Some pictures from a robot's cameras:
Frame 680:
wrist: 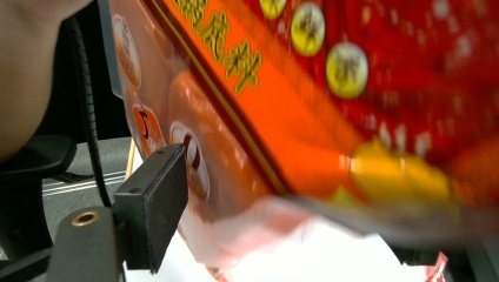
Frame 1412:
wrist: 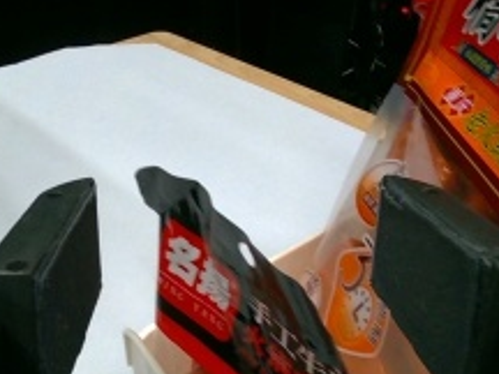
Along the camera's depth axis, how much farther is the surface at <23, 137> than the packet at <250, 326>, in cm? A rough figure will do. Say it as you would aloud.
thirty-two centimetres
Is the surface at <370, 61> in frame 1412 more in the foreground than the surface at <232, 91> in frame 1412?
no
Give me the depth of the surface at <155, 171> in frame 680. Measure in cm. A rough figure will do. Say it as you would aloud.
nine centimetres
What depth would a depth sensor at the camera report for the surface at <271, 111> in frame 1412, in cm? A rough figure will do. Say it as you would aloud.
fifty-six centimetres
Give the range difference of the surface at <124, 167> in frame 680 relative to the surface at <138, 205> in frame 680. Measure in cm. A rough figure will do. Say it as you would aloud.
one hundred thirty centimetres
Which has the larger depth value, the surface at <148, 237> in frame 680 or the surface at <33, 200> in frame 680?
the surface at <33, 200> in frame 680
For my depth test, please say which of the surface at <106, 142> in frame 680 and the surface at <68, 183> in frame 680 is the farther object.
the surface at <106, 142> in frame 680
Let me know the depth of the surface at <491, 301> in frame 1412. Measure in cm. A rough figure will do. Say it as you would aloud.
seven centimetres
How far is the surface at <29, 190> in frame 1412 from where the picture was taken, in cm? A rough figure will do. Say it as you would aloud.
forty-two centimetres
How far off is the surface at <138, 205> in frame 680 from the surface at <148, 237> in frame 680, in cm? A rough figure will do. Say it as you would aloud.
one centimetre
